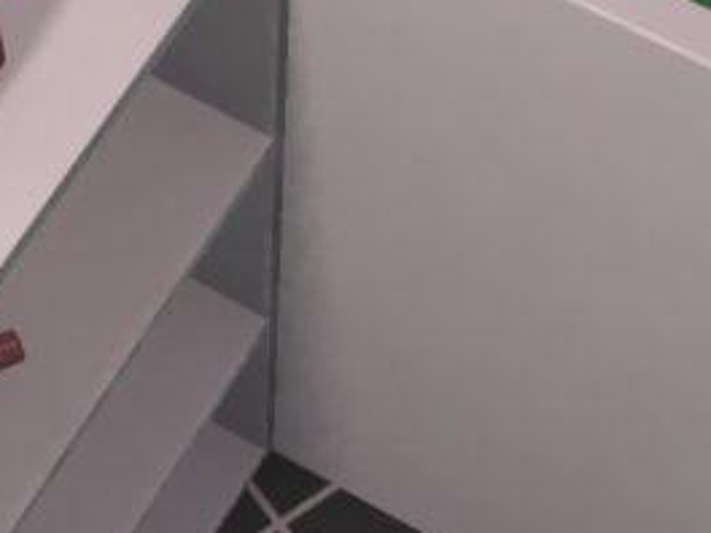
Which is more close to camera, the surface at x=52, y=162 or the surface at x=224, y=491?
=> surface at x=52, y=162
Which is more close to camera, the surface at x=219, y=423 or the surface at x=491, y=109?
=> surface at x=491, y=109
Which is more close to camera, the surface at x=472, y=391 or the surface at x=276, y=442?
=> surface at x=472, y=391
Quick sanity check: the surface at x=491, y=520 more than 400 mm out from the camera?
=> Yes.
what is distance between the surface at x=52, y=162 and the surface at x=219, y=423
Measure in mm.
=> 405
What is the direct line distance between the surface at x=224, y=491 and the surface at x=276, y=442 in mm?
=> 28
